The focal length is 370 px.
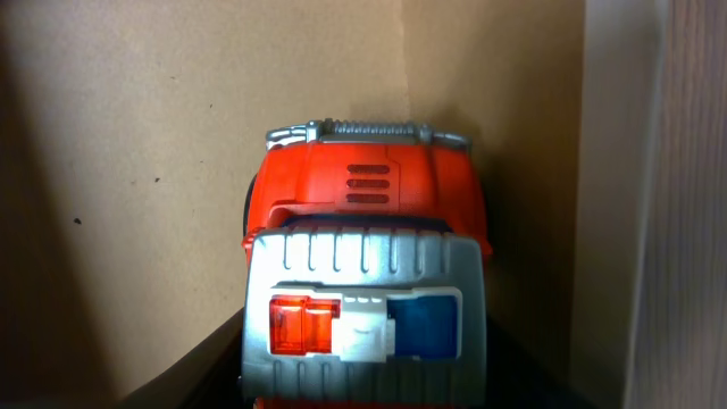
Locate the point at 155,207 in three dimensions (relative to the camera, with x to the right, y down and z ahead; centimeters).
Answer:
(-7.8, 0.2, 13.9)

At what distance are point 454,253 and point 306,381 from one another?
0.034m

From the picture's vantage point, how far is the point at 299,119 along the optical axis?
0.144 metres

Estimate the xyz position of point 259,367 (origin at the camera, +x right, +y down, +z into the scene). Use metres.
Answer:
(-0.017, 0.028, 0.062)

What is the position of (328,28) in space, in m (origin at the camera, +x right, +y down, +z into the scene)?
(-0.012, -0.066, 0.140)

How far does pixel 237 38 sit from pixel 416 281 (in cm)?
11.4

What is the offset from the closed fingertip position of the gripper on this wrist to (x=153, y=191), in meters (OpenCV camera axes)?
(-0.077, -0.039, 0.043)

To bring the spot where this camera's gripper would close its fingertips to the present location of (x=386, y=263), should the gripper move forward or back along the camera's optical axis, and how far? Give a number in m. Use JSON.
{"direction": "back", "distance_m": 0.029}

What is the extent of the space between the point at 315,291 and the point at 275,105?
0.317ft

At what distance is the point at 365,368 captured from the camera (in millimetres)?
64

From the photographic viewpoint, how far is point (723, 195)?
0.193 m

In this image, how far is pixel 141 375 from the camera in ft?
0.497

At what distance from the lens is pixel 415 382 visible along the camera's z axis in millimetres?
63

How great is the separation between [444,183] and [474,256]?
20 mm

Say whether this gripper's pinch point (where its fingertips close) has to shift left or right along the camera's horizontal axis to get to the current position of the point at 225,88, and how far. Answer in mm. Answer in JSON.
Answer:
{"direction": "left", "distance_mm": 50}

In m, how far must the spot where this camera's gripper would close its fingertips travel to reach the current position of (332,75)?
0.099

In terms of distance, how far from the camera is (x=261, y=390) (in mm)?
61

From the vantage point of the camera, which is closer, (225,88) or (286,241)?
(286,241)

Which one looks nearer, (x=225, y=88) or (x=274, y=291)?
(x=274, y=291)

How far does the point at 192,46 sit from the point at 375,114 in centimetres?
7.2

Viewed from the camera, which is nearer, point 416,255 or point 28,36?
point 416,255

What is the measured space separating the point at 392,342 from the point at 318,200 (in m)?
0.031

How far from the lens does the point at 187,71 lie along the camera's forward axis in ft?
0.433

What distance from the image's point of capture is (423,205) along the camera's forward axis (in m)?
0.077

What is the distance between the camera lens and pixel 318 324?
0.209 ft
